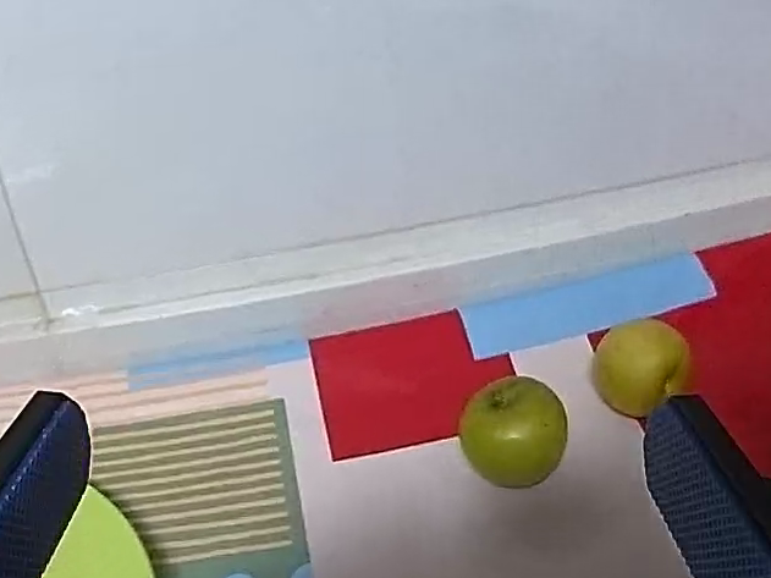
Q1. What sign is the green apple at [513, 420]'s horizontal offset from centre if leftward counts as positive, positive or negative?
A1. negative

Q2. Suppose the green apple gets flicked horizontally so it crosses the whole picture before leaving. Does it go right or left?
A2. left

